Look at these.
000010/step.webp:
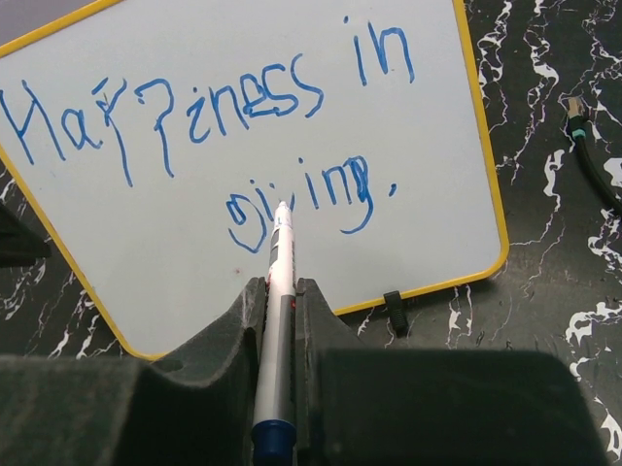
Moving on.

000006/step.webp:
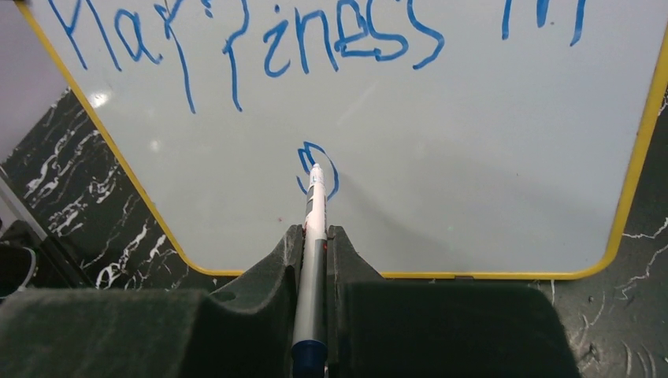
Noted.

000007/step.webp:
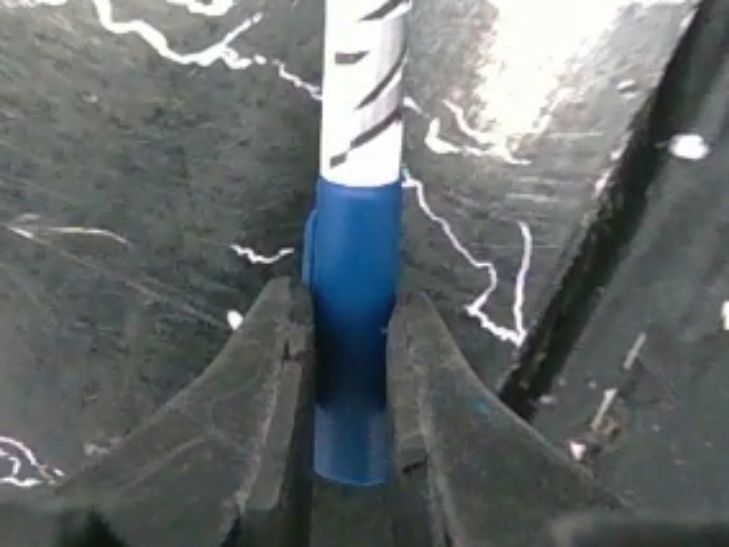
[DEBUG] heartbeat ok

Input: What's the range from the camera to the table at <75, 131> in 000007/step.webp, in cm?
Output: Around 17.0 centimetres.
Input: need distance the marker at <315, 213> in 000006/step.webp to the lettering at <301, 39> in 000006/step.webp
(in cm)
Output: Around 10.0 centimetres.
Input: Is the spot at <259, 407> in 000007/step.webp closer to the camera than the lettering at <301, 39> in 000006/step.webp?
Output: Yep.
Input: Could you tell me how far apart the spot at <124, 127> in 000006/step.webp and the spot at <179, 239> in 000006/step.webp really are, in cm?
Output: Around 10.9 centimetres.
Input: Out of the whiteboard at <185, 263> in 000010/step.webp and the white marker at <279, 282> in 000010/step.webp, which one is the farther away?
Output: The whiteboard.
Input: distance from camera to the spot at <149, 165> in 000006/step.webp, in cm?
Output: Around 26.4 centimetres.
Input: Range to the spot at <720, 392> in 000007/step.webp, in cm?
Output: Around 18.7 centimetres.
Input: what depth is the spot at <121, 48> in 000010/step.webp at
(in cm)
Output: Around 26.9 centimetres.
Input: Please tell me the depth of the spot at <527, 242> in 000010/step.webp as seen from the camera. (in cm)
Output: Around 36.3 centimetres.
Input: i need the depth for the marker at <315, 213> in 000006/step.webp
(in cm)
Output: Around 15.0 centimetres.
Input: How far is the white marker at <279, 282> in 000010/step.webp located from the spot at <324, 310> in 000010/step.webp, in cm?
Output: Around 2.9 centimetres.
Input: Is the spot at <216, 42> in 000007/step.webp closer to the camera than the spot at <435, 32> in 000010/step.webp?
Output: Yep.
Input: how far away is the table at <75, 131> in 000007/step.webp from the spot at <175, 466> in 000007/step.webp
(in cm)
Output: Around 9.3 centimetres.
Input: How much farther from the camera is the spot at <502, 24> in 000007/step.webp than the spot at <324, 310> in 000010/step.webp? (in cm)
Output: 5.8 centimetres.
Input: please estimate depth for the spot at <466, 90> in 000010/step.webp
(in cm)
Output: Around 26.8 centimetres.
